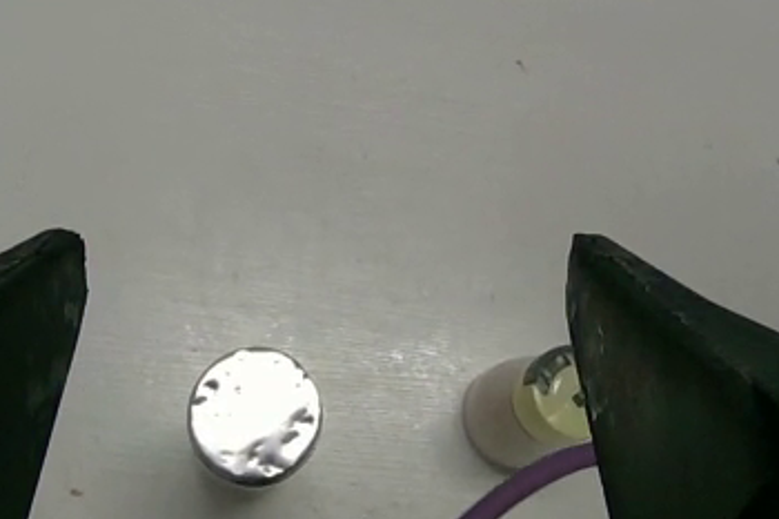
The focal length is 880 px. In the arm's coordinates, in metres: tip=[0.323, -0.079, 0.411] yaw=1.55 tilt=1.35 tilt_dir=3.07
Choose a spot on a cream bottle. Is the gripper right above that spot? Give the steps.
Cream bottle: pixel (530, 406)
Going straight down, the gripper lands at: (234, 452)
Offset right in the image ≈ 0.151 m
Offset up in the image ≈ 0.032 m
Image right, in the arm's axes = (cos(yaw), sin(yaw)) = (cos(1.55), sin(1.55)) = (0.021, 1.000)
Image up, in the arm's axes = (-sin(yaw), cos(yaw)) = (-1.000, 0.021)
Move = offset right × image right + offset up × image up = 0.151 × (0.021, 1.000) + 0.032 × (-1.000, 0.021) = (-0.029, 0.152) m
Target = tip + move = (0.323, -0.079) + (-0.029, 0.152) = (0.294, 0.073) m
Distance to move = √((-0.029)² + 0.152²) = 0.155 m
Lined up (within 0.02 m)? 0.155 ≥ 0.02, so no
